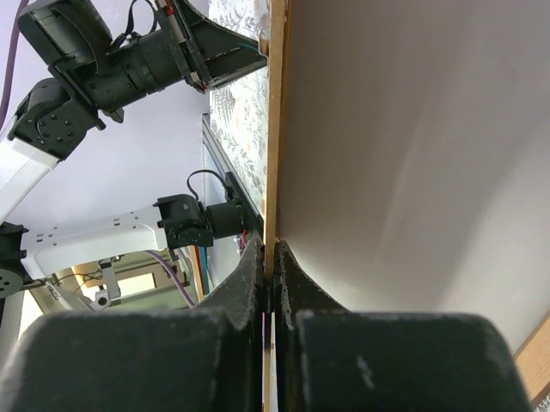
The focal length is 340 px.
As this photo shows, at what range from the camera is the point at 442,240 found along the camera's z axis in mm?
221

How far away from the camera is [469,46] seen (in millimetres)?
179

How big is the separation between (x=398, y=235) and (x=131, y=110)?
2.188 ft

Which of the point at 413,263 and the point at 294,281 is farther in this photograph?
the point at 413,263

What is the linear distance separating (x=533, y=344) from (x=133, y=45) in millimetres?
423

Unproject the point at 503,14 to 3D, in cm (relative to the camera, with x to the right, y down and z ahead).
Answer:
(11.2, -9.4, 16.2)

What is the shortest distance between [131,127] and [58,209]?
27.4 centimetres

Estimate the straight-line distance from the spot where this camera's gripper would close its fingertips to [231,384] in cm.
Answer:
10.4

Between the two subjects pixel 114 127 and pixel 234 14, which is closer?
pixel 234 14

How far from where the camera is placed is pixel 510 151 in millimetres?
172

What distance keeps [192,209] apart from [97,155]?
0.360m

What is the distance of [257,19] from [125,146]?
0.491 metres

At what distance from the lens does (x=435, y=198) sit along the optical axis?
219mm

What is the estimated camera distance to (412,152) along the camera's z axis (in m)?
0.226

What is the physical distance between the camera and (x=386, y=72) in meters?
0.230

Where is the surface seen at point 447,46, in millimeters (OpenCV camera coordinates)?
(99, -92, 190)

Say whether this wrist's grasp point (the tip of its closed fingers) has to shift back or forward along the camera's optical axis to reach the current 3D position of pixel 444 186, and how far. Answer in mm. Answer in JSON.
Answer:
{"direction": "forward", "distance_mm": 62}

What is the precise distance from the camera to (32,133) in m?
0.364

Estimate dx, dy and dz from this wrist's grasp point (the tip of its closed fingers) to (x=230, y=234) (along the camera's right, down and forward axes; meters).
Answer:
(-0.074, 0.031, 0.452)

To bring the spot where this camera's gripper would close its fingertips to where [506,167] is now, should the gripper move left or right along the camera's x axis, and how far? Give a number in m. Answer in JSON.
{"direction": "right", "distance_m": 0.125}

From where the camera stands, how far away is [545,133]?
158 mm

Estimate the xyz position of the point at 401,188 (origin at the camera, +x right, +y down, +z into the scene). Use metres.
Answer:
(0.092, -0.014, 0.240)

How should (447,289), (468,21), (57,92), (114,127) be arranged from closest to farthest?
(468,21) < (447,289) < (57,92) < (114,127)

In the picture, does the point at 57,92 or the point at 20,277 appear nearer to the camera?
the point at 57,92

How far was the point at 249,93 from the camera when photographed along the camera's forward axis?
49.6 cm

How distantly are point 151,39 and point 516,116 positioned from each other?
0.343m

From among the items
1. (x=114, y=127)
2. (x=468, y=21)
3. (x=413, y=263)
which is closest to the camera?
(x=468, y=21)
